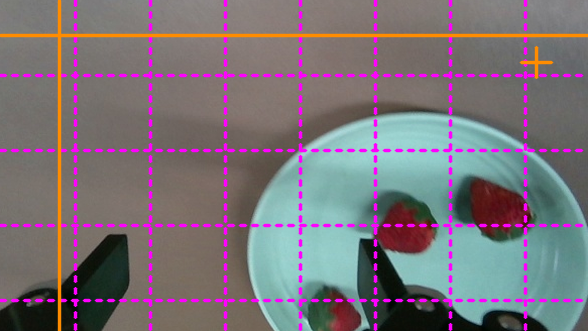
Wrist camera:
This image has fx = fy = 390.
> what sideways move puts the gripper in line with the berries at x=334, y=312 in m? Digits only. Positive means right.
0.054
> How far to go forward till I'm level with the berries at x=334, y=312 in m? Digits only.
0.090
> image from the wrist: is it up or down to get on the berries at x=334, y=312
down
